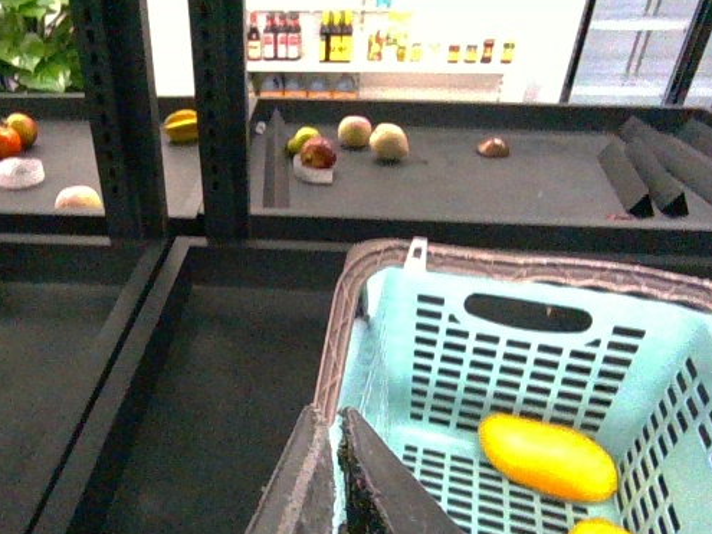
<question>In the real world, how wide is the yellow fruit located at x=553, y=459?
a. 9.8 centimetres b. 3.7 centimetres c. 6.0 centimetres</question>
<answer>c.</answer>
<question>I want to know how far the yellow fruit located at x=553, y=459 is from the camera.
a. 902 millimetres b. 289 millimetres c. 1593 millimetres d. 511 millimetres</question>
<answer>d.</answer>
